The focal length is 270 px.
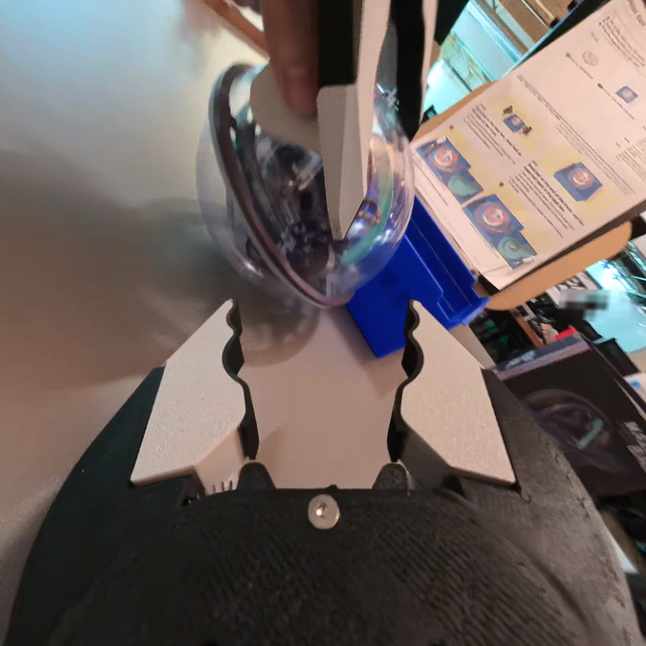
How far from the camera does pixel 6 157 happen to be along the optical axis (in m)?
0.157

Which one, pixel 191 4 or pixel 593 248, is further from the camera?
pixel 191 4

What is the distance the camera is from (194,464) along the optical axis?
0.061 meters

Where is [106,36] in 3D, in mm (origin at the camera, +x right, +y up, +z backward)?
(-221, 292, -277)

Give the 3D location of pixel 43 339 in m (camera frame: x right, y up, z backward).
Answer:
(-0.133, -0.008, -0.129)

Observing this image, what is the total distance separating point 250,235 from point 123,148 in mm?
177

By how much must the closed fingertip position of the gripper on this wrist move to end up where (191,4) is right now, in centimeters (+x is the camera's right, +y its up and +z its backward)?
(-23.9, 56.6, -34.1)

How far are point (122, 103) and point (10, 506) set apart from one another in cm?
30.9

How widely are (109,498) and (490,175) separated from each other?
1.851 ft

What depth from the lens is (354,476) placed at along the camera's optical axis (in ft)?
0.683

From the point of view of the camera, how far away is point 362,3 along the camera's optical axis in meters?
0.084

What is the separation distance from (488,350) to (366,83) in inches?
87.49

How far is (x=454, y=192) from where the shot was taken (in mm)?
444

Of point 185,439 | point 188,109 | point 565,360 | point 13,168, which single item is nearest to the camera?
point 185,439

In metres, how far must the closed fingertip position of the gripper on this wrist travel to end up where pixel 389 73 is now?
0.145

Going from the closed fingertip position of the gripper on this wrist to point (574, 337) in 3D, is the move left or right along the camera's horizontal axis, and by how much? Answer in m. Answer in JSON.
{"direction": "right", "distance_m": 0.365}

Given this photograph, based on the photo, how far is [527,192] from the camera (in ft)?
1.388

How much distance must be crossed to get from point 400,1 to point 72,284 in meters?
0.222

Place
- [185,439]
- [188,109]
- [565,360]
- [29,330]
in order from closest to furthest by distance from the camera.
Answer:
[185,439] → [29,330] → [188,109] → [565,360]

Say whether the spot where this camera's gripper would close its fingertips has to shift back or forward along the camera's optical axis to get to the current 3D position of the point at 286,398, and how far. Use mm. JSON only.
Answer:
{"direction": "forward", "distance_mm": 51}

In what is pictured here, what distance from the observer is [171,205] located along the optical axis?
0.222 metres

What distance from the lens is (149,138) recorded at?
0.800ft

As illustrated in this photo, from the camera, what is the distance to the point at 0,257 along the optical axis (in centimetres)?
13.3

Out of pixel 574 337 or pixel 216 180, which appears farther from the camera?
pixel 574 337

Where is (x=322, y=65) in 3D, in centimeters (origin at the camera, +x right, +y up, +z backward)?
(0.0, 9.0, -9.5)

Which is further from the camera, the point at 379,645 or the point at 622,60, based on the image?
the point at 622,60

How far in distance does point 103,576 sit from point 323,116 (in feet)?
0.457
